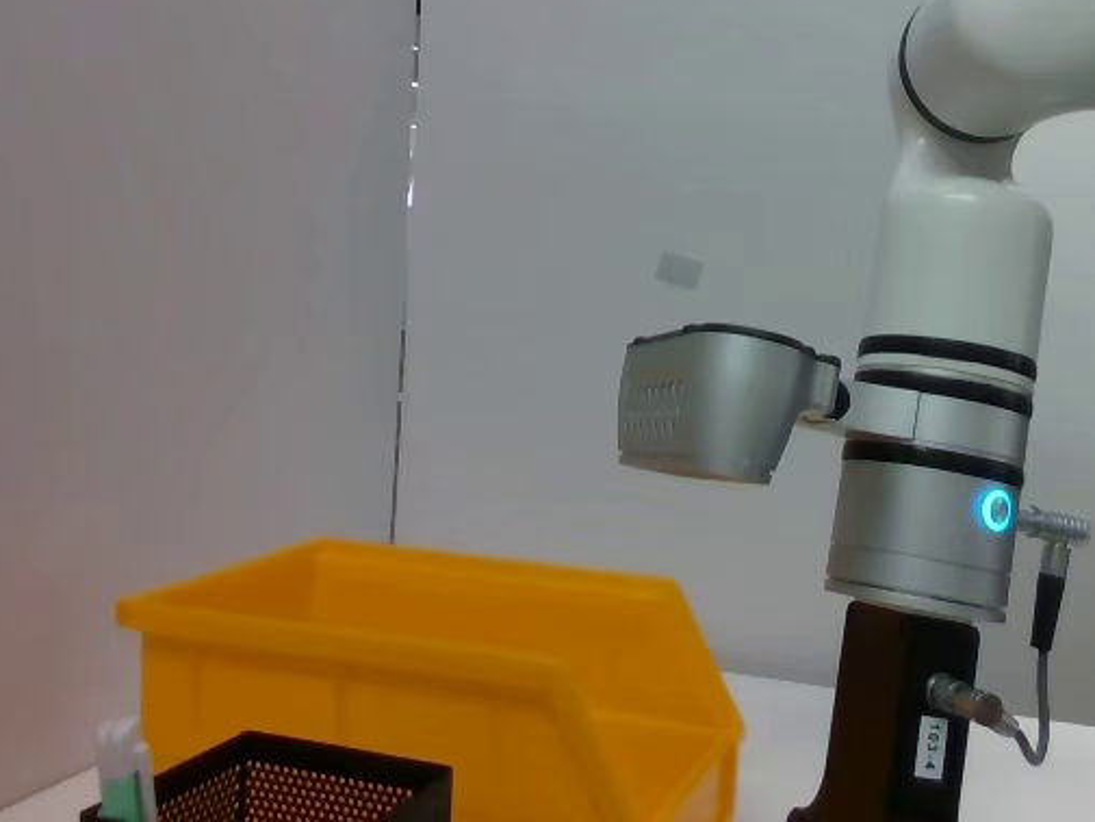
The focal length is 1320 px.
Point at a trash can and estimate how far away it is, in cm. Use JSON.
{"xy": [413, 647], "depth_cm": 46.9}
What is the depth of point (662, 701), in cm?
57.3
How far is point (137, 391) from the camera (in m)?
0.68
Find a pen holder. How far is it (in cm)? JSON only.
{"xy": [282, 781], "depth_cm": 40.0}
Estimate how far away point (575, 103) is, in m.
0.91
